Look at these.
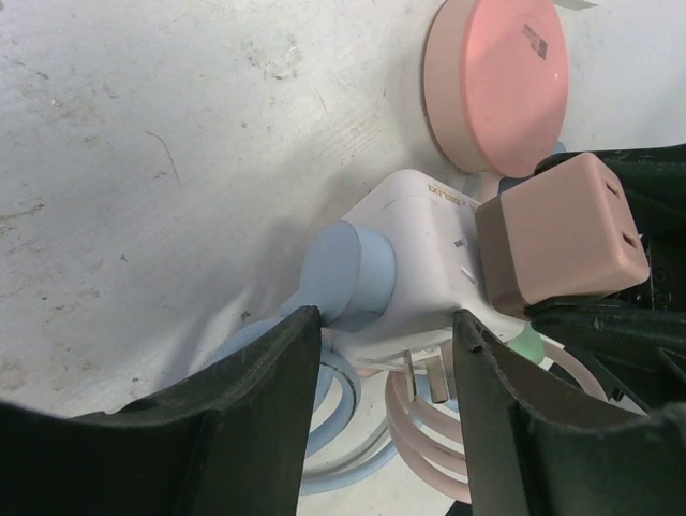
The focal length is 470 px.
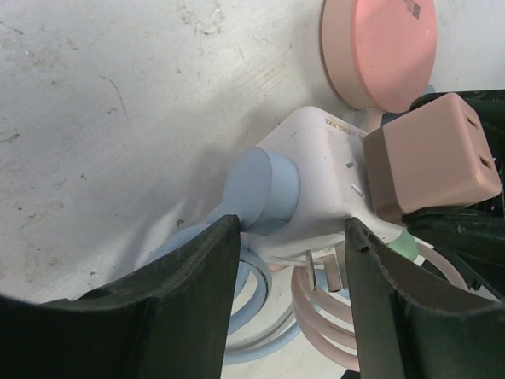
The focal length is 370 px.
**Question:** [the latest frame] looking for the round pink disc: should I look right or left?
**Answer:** Right

